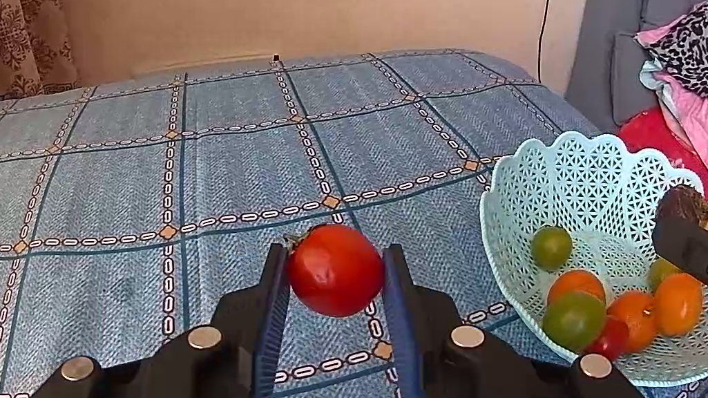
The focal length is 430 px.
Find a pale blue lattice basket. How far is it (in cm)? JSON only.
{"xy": [588, 186], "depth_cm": 30.3}
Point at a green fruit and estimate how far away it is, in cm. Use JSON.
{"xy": [572, 320], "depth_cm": 17.7}
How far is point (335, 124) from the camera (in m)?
0.421
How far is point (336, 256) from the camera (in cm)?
11.4
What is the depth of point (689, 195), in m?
0.140
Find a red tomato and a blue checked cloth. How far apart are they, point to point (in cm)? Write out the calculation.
Red tomato: at (335, 271), depth ~ 11.2 cm
Blue checked cloth: at (85, 221), depth ~ 29.4 cm
Difference across the image ~ 19.6 cm
Depth difference = 29.4 - 11.2 = 18.2 cm
Distance = sqrt(difference across the image**2 + depth difference**2) = sqrt(19.6**2 + 18.2**2) = 26.7 cm
